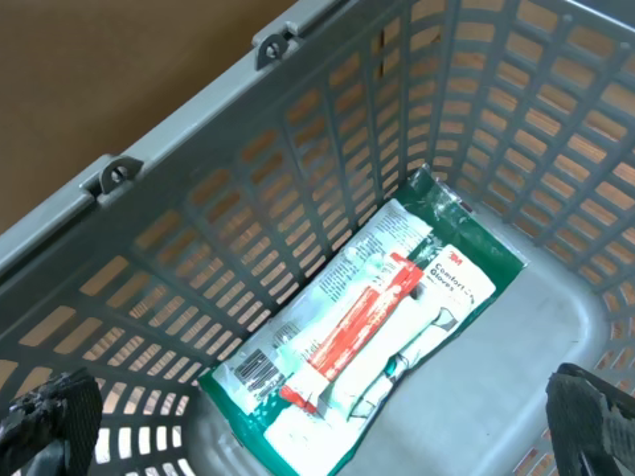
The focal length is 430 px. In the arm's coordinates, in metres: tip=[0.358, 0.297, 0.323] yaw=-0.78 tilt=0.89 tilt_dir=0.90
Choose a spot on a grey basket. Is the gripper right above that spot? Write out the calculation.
Grey basket: at (566, 106)
Where the gripper would land: (366, 421)
Offset right in the image: about 0.142 m
Offset up in the image: about 0.187 m
Image right, in the arm's axes = (cos(yaw), sin(yaw)) = (cos(-0.78), sin(-0.78)) = (0.711, -0.703)
Image up, in the arm's axes = (-sin(yaw), cos(yaw)) = (0.703, 0.711)
Move = offset right * image right + offset up * image up = 0.142 * (0.711, -0.703) + 0.187 * (0.703, 0.711) = (0.232, 0.033) m
Goal = tip + move = (0.358, 0.297) + (0.232, 0.033) = (0.590, 0.330) m
Distance to move = sqrt(0.232^2 + 0.033^2) = 0.234 m
Lined up (within 0.02 m)? 0.234 >= 0.02, so no
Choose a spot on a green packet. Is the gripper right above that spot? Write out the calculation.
Green packet: at (422, 226)
Where the gripper would land: (366, 421)
Offset right in the image: about 0.058 m
Offset up in the image: about 0.172 m
Image right, in the arm's axes = (cos(yaw), sin(yaw)) = (cos(-0.78), sin(-0.78)) = (0.711, -0.703)
Image up, in the arm's axes = (-sin(yaw), cos(yaw)) = (0.703, 0.711)
Move = offset right * image right + offset up * image up = 0.058 * (0.711, -0.703) + 0.172 * (0.703, 0.711) = (0.162, 0.082) m
Goal = tip + move = (0.358, 0.297) + (0.162, 0.082) = (0.520, 0.379) m
Distance to move = sqrt(0.162^2 + 0.082^2) = 0.182 m
Lined up (within 0.02 m)? 0.182 >= 0.02, so no
